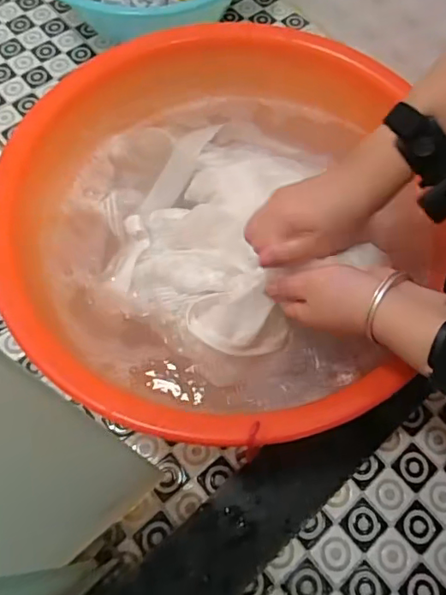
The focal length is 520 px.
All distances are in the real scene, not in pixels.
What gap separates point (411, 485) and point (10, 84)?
737 mm

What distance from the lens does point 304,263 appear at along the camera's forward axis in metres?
0.434

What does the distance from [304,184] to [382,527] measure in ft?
1.085

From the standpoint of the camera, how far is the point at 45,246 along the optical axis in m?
0.573

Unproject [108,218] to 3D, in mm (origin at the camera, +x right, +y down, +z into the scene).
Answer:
(-128, -92, 607)

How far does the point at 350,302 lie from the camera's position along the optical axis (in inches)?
15.70

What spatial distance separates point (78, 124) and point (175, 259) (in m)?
0.207

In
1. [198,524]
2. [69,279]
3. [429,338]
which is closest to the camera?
[429,338]

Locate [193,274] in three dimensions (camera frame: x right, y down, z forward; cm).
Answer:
(-2.8, -2.5, 52.4)

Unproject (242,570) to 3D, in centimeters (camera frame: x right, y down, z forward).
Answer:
(2.0, 24.2, 48.6)

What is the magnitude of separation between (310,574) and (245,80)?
1.808ft

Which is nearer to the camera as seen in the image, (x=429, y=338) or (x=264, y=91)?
(x=429, y=338)

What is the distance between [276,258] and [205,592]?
0.300 m

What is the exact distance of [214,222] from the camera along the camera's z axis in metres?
0.529

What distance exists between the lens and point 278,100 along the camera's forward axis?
65.1 cm

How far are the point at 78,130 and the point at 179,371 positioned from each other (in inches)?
11.92

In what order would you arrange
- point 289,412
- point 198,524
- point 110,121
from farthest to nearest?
point 110,121, point 198,524, point 289,412

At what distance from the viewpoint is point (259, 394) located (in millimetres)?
499

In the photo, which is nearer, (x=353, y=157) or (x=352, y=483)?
(x=353, y=157)

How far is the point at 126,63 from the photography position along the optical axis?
24.03 inches

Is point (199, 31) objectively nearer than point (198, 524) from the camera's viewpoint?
No

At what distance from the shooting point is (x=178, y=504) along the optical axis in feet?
1.716

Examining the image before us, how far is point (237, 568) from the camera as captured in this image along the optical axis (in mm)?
487
